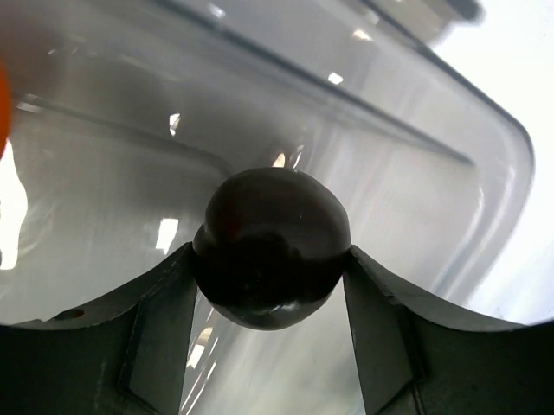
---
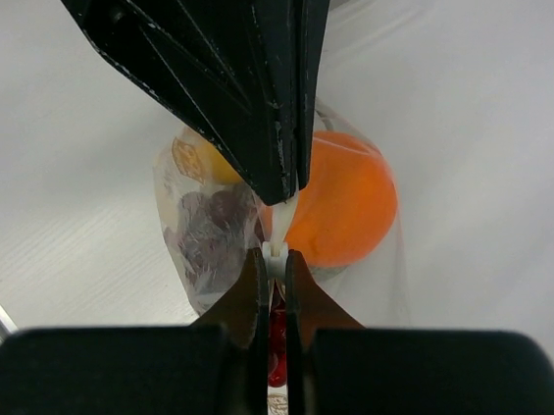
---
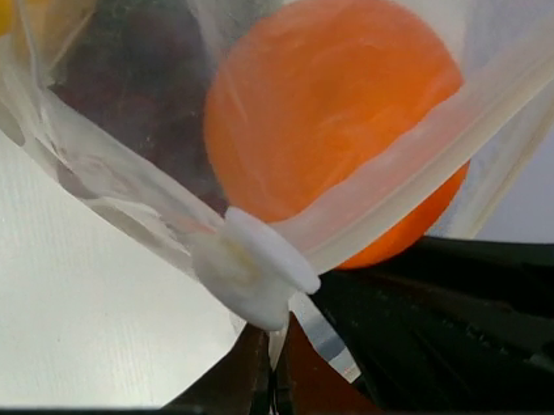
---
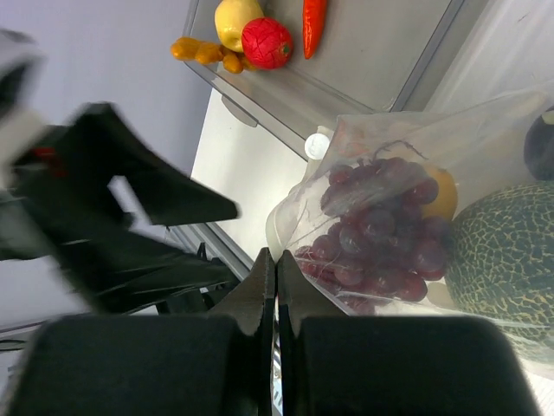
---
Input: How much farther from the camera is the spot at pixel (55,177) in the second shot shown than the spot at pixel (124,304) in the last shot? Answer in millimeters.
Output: 147 mm
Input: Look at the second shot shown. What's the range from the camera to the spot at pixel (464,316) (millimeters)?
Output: Approx. 387 mm
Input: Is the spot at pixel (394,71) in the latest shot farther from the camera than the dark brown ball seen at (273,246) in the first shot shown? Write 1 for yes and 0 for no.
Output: 1
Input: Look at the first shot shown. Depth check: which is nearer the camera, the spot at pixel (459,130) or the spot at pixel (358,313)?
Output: The spot at pixel (358,313)
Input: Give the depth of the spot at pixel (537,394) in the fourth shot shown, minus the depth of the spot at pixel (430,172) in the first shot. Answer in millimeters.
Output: 52 mm
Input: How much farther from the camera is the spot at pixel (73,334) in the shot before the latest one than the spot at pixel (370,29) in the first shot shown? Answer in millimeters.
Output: 180 mm
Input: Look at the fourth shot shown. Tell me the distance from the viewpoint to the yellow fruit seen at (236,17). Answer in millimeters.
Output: Approx. 461 mm
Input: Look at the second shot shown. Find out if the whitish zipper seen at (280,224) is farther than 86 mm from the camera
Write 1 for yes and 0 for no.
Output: 1
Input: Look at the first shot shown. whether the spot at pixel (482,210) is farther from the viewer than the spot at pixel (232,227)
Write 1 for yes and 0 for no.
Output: 1
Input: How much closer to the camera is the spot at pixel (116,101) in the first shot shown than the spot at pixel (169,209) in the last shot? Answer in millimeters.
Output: 129 mm
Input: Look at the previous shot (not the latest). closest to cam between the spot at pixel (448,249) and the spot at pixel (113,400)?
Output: The spot at pixel (448,249)
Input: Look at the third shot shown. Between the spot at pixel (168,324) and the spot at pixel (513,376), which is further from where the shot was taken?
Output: The spot at pixel (168,324)
